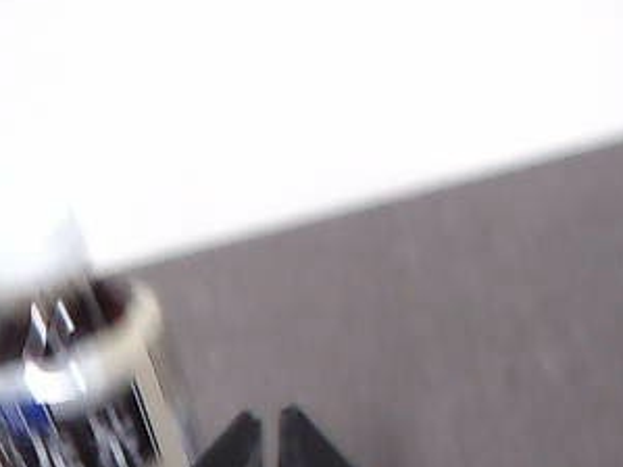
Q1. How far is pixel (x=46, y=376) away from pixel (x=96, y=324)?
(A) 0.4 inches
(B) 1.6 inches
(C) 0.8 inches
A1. (C)

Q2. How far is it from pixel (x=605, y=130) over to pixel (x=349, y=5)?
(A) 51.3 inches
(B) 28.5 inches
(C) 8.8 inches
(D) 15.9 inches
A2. (C)

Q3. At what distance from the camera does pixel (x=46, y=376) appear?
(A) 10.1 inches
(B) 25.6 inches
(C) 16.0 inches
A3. (A)

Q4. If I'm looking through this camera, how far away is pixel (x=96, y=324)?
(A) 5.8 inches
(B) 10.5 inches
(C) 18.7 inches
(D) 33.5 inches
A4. (B)

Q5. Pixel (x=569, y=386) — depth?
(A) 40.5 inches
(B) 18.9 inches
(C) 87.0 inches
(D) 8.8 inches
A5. (B)

